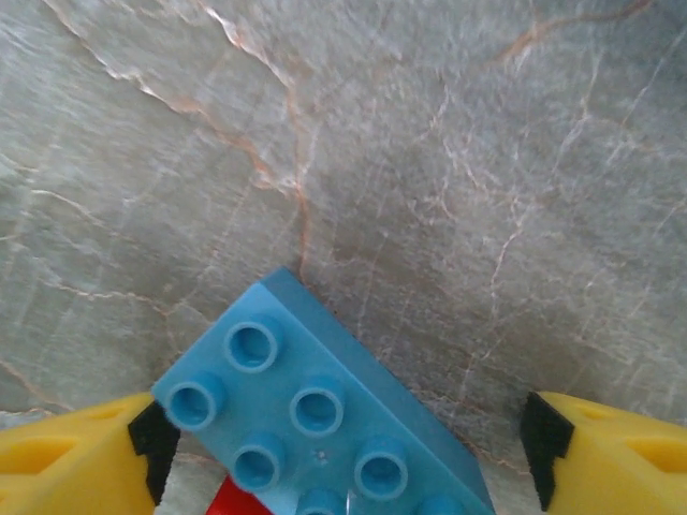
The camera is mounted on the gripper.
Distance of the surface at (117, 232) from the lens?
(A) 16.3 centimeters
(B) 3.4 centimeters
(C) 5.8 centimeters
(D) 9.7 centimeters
(D)

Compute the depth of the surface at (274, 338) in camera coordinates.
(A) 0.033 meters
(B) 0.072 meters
(B)

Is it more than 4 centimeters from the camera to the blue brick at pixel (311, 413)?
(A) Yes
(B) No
(A)

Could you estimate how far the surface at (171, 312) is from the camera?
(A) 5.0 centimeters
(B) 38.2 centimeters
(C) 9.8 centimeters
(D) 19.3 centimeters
(C)

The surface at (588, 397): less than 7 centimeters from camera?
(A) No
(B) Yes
(A)

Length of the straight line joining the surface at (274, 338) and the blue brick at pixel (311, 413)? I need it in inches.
0.7 inches

